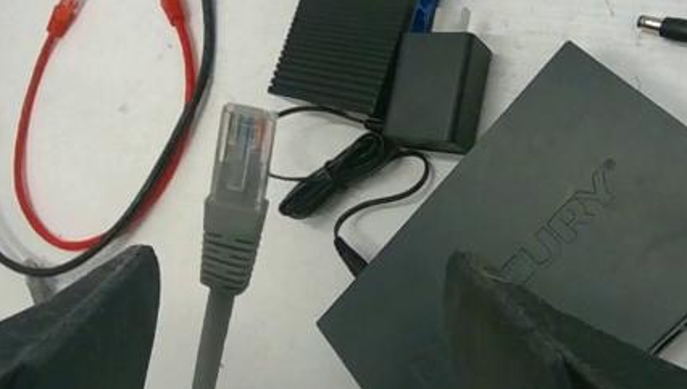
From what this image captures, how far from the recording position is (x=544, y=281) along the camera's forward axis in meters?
0.259

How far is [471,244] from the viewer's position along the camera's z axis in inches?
10.91

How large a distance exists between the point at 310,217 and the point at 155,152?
132mm

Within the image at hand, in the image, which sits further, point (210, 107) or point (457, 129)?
point (210, 107)

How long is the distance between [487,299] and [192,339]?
0.295 metres

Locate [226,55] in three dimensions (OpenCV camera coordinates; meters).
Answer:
(-0.070, -0.083, 0.414)

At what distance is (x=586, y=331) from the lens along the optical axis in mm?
100

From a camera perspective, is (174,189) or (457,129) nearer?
(457,129)

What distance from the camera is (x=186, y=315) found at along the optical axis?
39.1 centimetres

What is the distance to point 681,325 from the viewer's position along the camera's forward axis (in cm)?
23.3

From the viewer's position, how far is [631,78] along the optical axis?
0.918 feet

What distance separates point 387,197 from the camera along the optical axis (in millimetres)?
325

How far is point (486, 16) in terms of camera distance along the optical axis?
1.055 feet

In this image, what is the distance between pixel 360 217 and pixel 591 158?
0.117m

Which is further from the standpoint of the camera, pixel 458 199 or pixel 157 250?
pixel 157 250

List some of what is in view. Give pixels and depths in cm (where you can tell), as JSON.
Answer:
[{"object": "barrel plug", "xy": [674, 34], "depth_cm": 26.9}, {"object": "clear plug", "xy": [242, 152]}, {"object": "flat dark switch", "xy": [579, 246], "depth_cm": 25.4}, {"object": "power adapter", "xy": [441, 89], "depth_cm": 29.8}]

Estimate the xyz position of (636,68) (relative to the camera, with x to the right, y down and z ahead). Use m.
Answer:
(0.115, -0.050, 0.280)

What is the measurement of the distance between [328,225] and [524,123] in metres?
0.115
